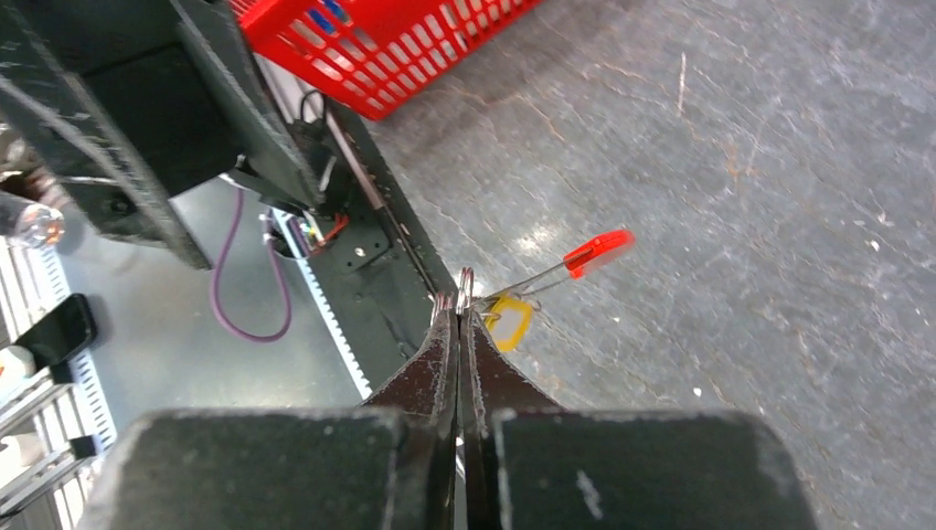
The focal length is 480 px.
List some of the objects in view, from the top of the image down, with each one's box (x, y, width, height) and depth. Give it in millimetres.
1. red plastic basket: [228, 0, 314, 119]; 457 mm
2. black smartphone: [14, 294, 83, 75]; 648 mm

